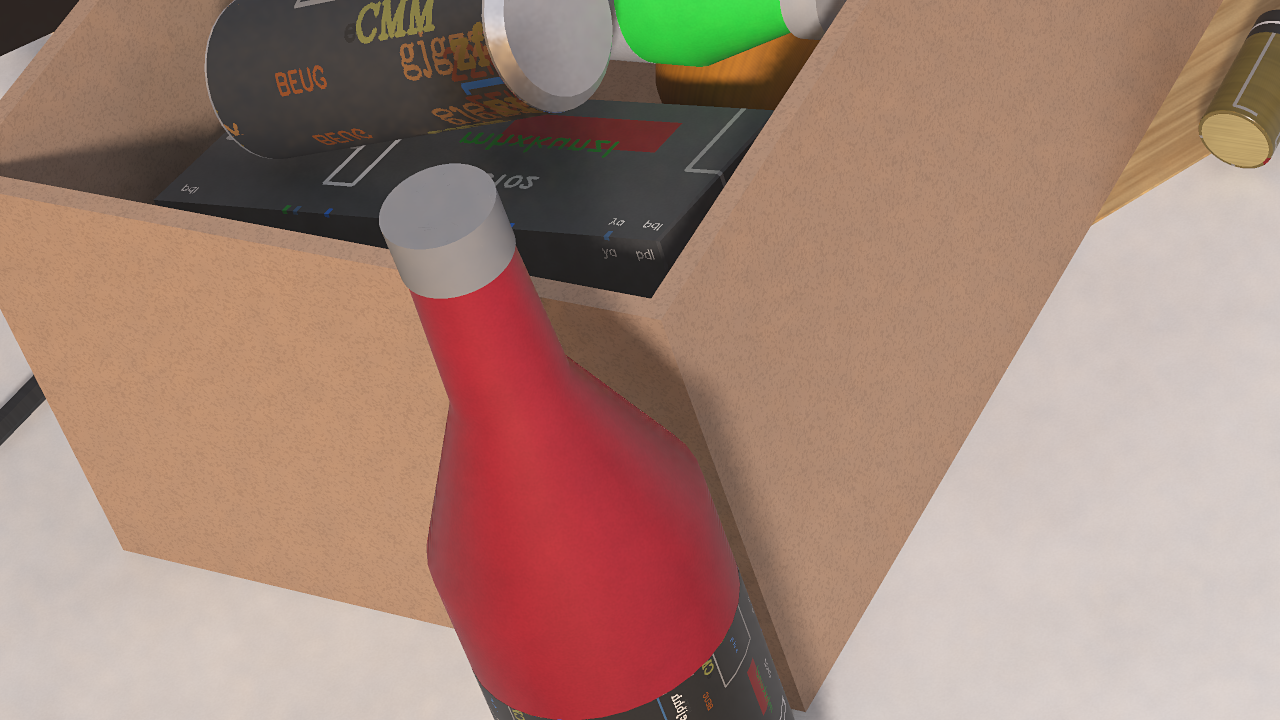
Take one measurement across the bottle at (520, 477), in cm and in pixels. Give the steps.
Real size ~ 6.3 cm
Edges: (432, 511), (660, 425)
Size in pixels = sqrt((660 - 432)**2 + (511 - 425)**2) = 244 px
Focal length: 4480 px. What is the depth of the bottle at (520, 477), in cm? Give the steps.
Depth = focal length * real size / size in pixels = 4480 * 6.3 / 244 = 115.7 cm
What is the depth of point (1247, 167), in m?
1.468
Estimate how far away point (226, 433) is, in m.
1.396
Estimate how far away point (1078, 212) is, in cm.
146.0
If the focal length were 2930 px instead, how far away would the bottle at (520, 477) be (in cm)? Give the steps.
Depth = focal length * real size / size in pixels = 2930 * 6.3 / 244 = 75.7 cm
